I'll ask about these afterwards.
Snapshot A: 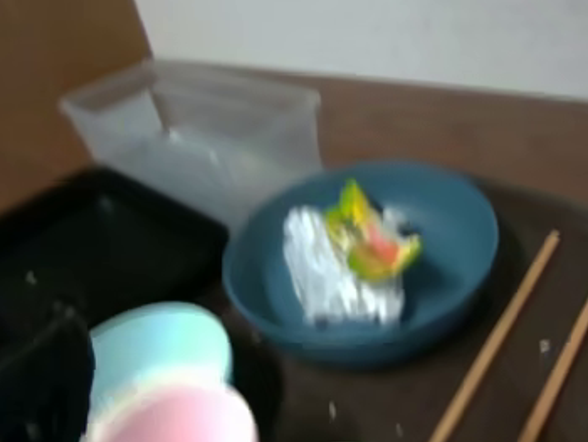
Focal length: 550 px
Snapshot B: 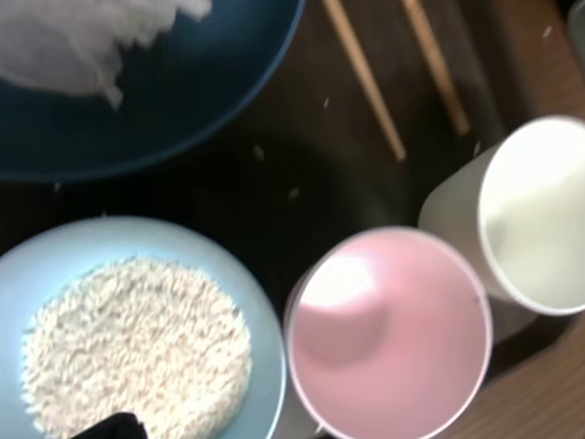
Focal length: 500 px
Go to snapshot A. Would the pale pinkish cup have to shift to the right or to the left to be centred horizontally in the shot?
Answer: Right
